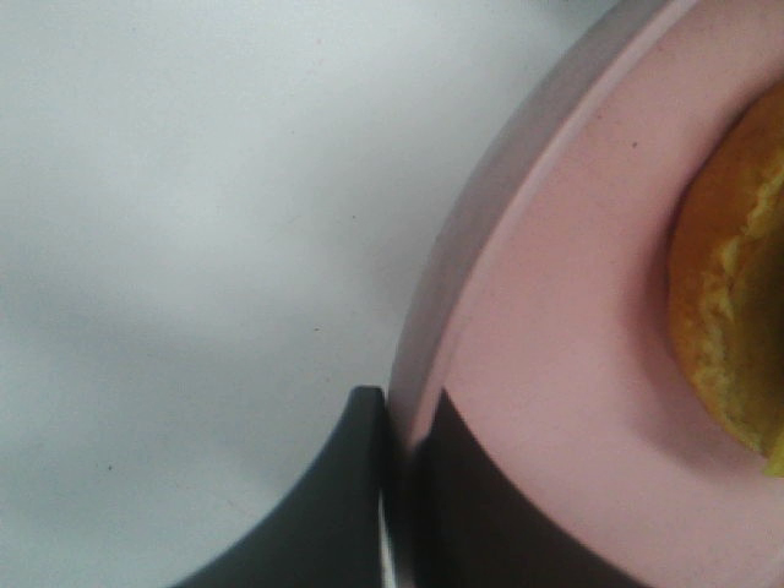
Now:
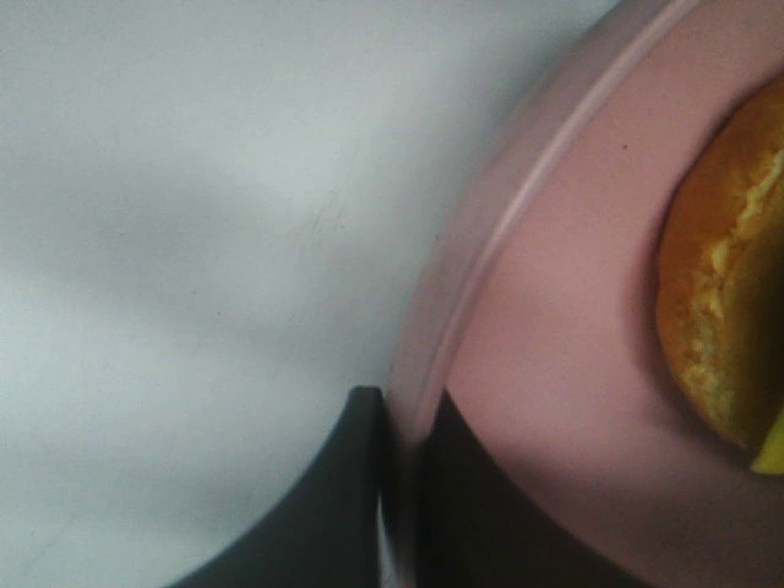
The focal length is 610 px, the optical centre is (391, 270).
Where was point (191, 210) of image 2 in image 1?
hidden
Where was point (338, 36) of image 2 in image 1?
out of view
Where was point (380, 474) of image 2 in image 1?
on the gripper
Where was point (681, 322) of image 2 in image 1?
moved
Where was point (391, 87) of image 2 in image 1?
out of view
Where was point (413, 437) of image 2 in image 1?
on the gripper
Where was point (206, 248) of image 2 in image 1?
hidden
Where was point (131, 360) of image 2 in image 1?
hidden
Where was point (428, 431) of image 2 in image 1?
on the gripper
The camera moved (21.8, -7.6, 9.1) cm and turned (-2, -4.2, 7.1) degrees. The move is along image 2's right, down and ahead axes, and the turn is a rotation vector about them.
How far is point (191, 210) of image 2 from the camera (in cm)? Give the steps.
Same point in image 1: hidden, so can't triangulate
Depth by eye ≈ 16.9 cm
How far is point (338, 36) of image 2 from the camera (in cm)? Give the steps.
Same point in image 1: out of view, so can't triangulate
Depth by eye ≈ 16.9 cm
